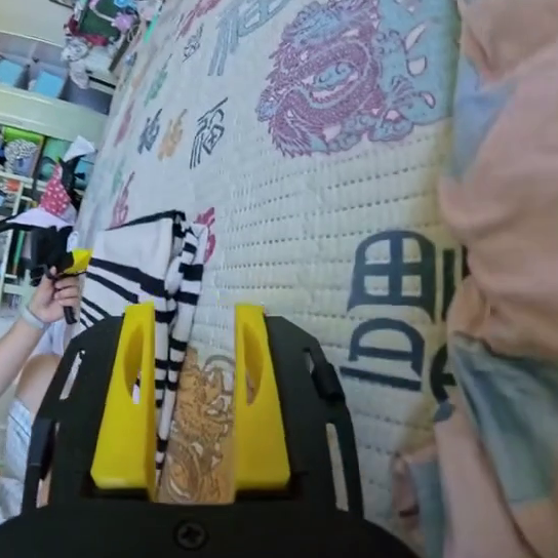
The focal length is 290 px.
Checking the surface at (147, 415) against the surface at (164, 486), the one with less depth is the surface at (147, 415).
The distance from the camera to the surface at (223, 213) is 20.6 centimeters.
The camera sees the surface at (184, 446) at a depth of 17.9 centimeters.
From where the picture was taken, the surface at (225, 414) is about 16.1 centimeters away.
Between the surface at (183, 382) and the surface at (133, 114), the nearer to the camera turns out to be the surface at (183, 382).
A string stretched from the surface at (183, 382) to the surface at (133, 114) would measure 63.3 centimeters.
